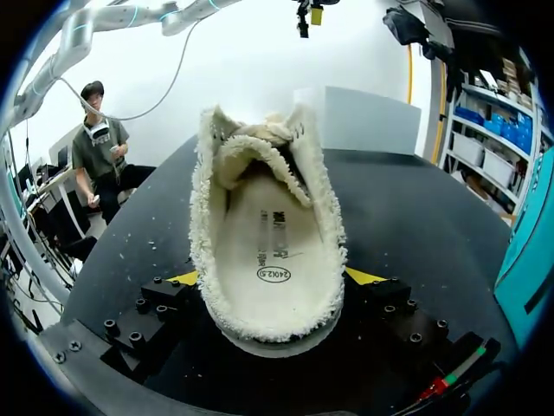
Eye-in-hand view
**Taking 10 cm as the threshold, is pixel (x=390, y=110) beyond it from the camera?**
Yes

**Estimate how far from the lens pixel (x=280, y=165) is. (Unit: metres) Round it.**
0.12 m

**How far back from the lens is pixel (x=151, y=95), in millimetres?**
1064 mm

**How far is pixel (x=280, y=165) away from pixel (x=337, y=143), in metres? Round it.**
0.31 m

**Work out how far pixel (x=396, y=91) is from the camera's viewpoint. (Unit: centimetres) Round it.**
112 cm

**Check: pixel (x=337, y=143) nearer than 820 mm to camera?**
Yes

